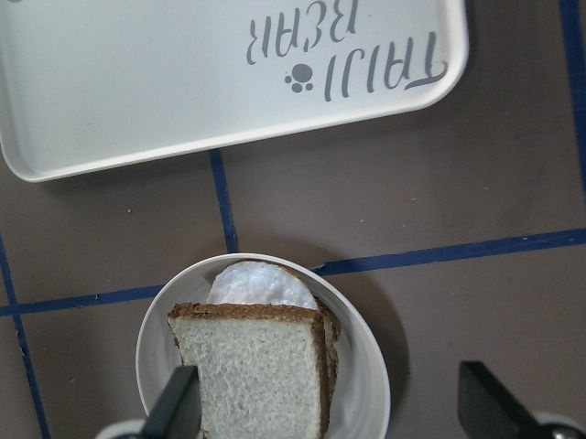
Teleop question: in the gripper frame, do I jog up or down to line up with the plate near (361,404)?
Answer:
down
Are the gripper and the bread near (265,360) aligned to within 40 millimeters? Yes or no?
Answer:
no
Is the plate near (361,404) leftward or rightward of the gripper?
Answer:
right
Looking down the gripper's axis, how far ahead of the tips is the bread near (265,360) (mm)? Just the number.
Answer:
116
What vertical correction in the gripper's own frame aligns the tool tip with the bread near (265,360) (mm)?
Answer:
49 down
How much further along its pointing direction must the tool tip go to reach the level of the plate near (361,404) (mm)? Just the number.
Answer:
148
